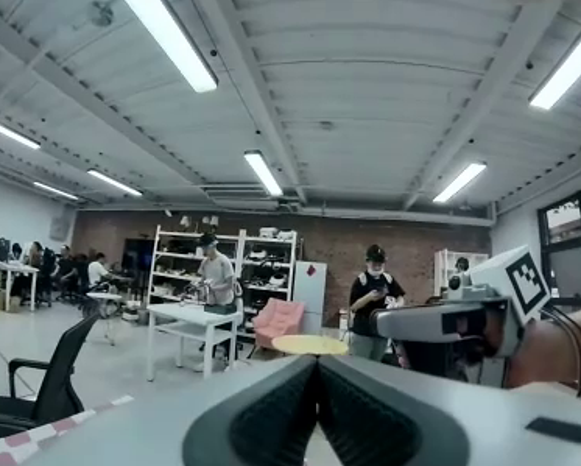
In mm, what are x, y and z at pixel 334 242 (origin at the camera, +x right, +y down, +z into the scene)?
(866, 184, 4608)

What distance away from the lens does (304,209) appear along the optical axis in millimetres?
4560

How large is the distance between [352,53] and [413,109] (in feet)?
2.943

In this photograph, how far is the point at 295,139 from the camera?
290.4 centimetres

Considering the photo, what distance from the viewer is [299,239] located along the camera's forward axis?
464.3cm

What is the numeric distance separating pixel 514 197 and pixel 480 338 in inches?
191.25

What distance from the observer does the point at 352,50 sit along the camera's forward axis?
1540 mm

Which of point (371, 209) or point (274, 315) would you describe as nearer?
point (274, 315)

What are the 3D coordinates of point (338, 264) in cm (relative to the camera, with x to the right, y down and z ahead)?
(94.3, 61.0, 450.1)

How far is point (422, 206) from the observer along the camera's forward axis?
4.254 metres

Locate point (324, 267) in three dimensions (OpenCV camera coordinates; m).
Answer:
(0.587, 0.590, 3.971)

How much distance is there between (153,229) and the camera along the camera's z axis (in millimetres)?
5119

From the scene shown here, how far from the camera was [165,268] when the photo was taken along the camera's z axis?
15.589 feet

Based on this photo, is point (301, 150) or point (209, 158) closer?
point (301, 150)

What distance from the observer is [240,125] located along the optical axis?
2.744 meters

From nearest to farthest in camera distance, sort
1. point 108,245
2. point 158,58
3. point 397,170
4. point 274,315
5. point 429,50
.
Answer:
1. point 429,50
2. point 158,58
3. point 397,170
4. point 274,315
5. point 108,245

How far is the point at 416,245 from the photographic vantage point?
167.44 inches

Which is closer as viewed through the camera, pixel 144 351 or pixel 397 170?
pixel 144 351

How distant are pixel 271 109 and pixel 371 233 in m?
3.148

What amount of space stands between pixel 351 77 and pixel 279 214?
11.021ft

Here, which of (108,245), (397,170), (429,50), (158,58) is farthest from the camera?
(108,245)

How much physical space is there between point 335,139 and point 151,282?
14.320 ft

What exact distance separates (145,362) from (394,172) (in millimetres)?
4319
